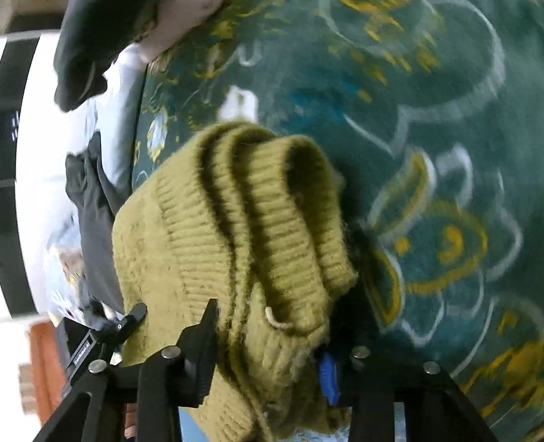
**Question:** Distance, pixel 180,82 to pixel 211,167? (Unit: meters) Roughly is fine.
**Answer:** They're about 0.20 m apart.

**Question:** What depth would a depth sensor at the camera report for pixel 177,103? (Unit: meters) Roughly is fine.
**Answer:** Looks like 0.24 m.

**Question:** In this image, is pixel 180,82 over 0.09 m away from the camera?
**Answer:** Yes

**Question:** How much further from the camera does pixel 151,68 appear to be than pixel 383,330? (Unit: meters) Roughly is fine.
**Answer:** Around 0.20 m deeper.

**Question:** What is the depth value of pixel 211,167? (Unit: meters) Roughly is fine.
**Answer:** Approximately 0.10 m.

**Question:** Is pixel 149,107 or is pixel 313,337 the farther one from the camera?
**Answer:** That would be pixel 149,107.

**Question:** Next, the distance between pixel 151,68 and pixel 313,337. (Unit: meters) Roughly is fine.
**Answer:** ~0.41 m

